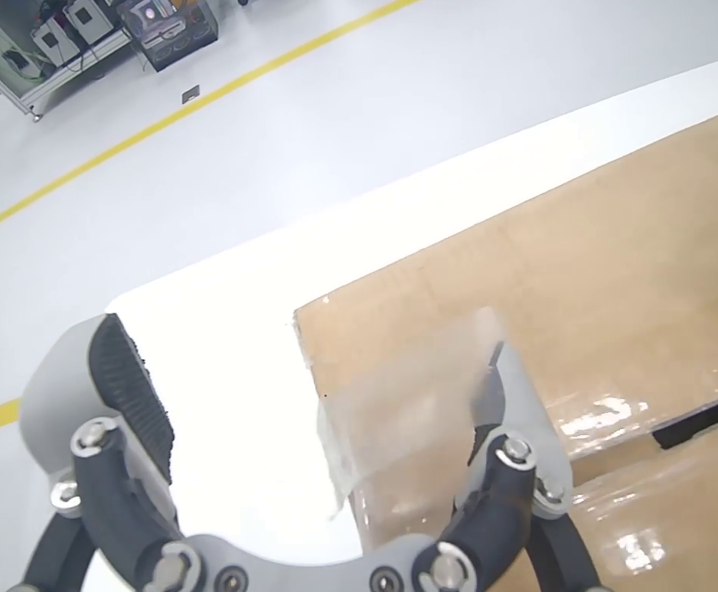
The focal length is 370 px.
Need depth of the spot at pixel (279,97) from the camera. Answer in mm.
Roughly 1714 mm from the viewpoint.
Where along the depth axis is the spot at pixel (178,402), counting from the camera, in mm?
The depth is 381 mm.
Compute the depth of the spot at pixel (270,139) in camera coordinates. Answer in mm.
1577 mm or so.
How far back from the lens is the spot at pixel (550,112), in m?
It's roughly 1.253 m from the lens.
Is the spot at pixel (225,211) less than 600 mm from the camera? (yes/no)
No.
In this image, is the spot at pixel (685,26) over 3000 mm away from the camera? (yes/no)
No.
